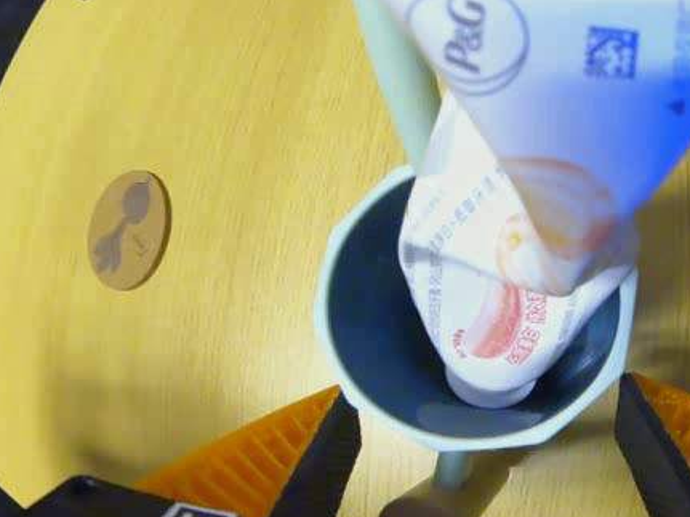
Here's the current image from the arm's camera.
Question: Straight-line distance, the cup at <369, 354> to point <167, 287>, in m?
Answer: 0.194 m

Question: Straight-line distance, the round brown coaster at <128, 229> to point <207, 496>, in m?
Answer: 0.256 m

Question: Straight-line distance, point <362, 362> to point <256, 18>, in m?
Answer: 0.280 m

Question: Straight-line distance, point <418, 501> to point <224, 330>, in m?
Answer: 0.174 m

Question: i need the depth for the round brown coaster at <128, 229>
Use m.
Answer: 0.317 m

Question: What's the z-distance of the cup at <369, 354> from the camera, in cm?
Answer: 14.0 cm

